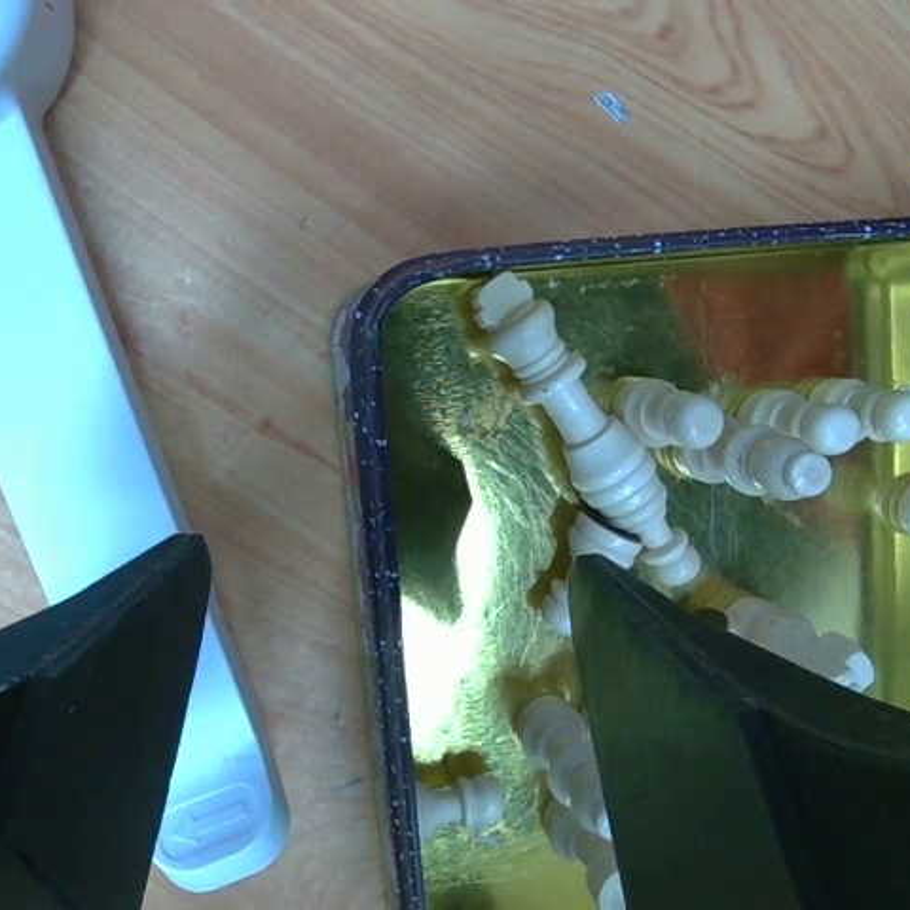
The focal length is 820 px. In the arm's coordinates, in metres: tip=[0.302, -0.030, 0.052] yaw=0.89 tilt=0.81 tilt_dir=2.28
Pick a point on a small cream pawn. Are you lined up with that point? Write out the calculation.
Small cream pawn: pixel (467, 804)
Going straight down, the gripper lands at: (385, 564)
Offset right in the picture ≈ 0.025 m
Offset up in the picture ≈ -0.062 m
Picture right, in the arm's axes = (cos(yaw), sin(yaw)) = (cos(0.89), sin(0.89)) = (0.629, 0.777)
Picture up, in the arm's axes = (-sin(yaw), cos(yaw)) = (-0.777, 0.629)
Move = offset right × picture right + offset up × picture up = 0.025 × (0.629, 0.777) + (-0.062) × (-0.777, 0.629) = (0.064, -0.020) m
Goal = tip + move = (0.302, -0.030) + (0.064, -0.020) = (0.366, -0.050) m
Distance to move = √(0.064² + (-0.020)²) = 0.067 m
Lined up (within 0.02 m)? 0.067 ≥ 0.02, so no
